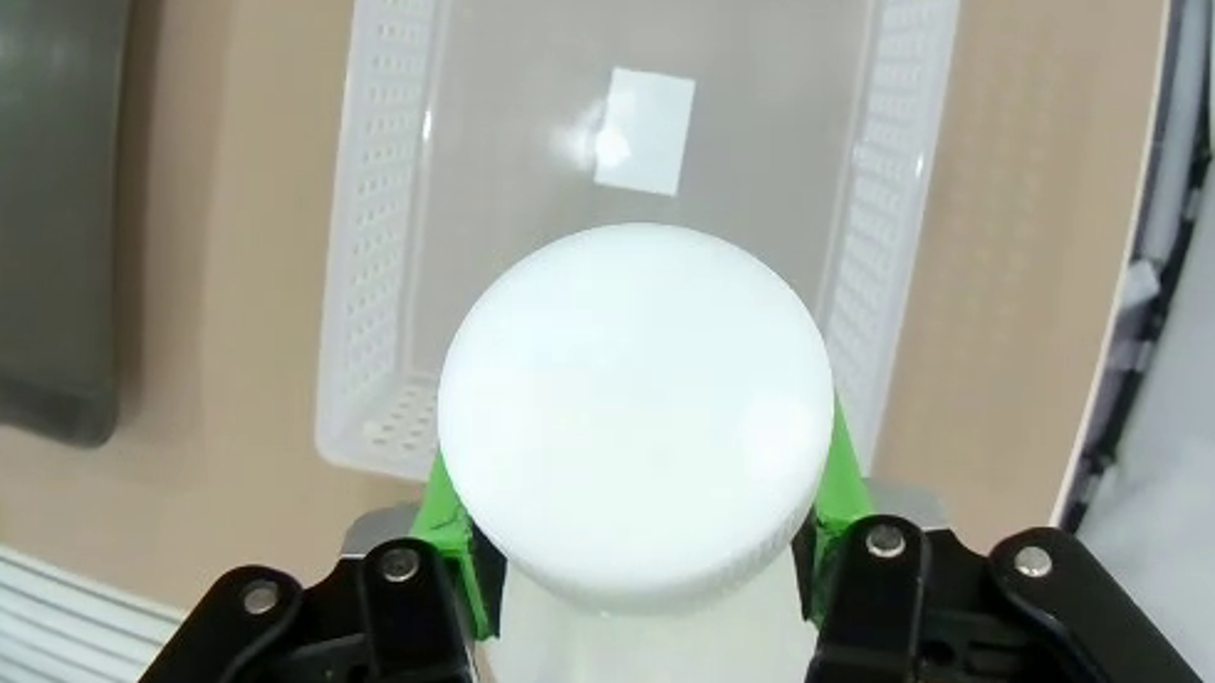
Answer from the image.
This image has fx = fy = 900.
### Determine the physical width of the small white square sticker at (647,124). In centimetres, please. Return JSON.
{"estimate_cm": 3.8}

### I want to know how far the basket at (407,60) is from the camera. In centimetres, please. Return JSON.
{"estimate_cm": 35.1}

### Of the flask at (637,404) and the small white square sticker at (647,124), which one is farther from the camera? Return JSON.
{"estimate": "small white square sticker"}

